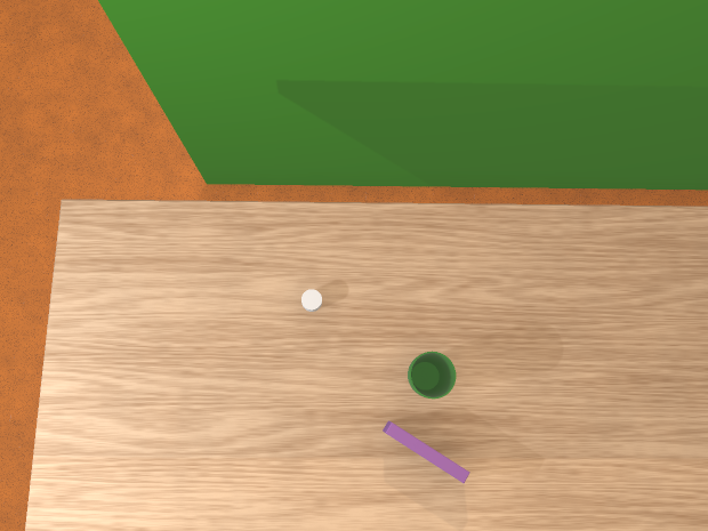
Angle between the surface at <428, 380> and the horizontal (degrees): 1
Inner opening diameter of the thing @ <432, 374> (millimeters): 45
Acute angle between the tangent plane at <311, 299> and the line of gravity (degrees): 90
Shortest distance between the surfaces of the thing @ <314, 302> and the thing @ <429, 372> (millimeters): 117
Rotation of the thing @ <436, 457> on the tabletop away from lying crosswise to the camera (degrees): 32
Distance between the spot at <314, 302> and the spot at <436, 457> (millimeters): 206
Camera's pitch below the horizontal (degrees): 78
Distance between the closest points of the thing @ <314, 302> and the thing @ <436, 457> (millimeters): 144
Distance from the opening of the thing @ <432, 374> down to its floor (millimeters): 49
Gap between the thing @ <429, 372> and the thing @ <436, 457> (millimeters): 38
